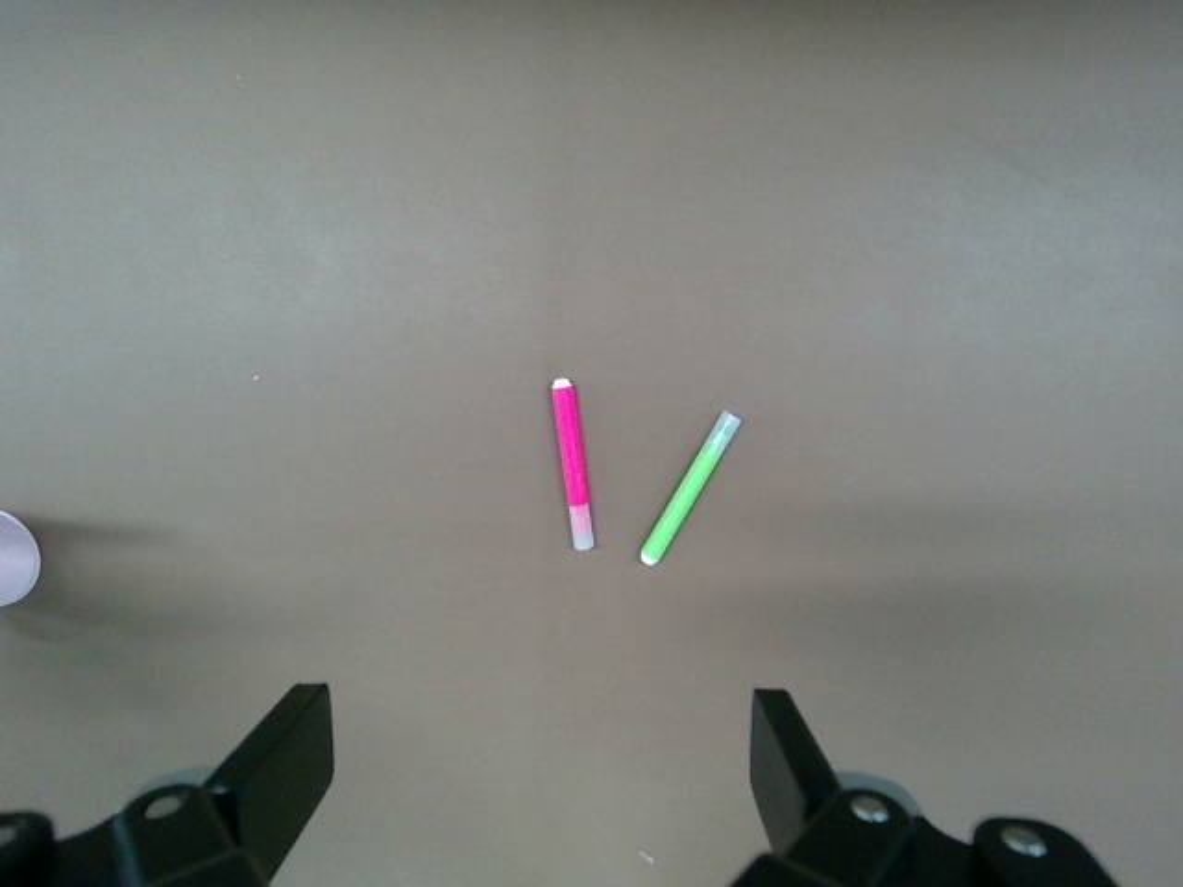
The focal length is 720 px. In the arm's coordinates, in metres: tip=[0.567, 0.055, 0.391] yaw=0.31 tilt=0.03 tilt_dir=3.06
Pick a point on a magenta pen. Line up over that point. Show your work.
Magenta pen: at (573, 466)
Where the gripper would land: (593, 470)
Gap right in the picture ≈ -0.014 m
Gap up in the picture ≈ 0.005 m
Picture right, in the arm's axes = (cos(yaw), sin(yaw)) = (cos(0.31), sin(0.31)) = (0.952, 0.305)
Picture up, in the arm's axes = (-sin(yaw), cos(yaw)) = (-0.305, 0.952)
Move = gap right × picture right + gap up × picture up = -0.014 × (0.952, 0.305) + 0.005 × (-0.305, 0.952) = (-0.015, 0.000) m
Target = tip + move = (0.567, 0.055) + (-0.015, 0.000) = (0.552, 0.055) m
Distance to move = √((-0.015)² + 0.000²) = 0.015 m
Lined up before the move (within 0.02 m)? 0.015 < 0.02, so yes
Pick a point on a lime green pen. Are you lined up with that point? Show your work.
Lime green pen: at (692, 486)
Where the gripper would land: (593, 470)
Gap right in the picture ≈ 0.076 m
Gap up in the picture ≈ -0.013 m
Picture right, in the arm's axes = (cos(yaw), sin(yaw)) = (cos(0.31), sin(0.31)) = (0.952, 0.305)
Picture up, in the arm's axes = (-sin(yaw), cos(yaw)) = (-0.305, 0.952)
Move = gap right × picture right + gap up × picture up = 0.076 × (0.952, 0.305) + (-0.013) × (-0.305, 0.952) = (0.076, 0.011) m
Target = tip + move = (0.567, 0.055) + (0.076, 0.011) = (0.643, 0.066) m
Distance to move = √(0.076² + 0.011²) = 0.077 m
Lined up (within 0.02 m)? 0.077 ≥ 0.02, so no
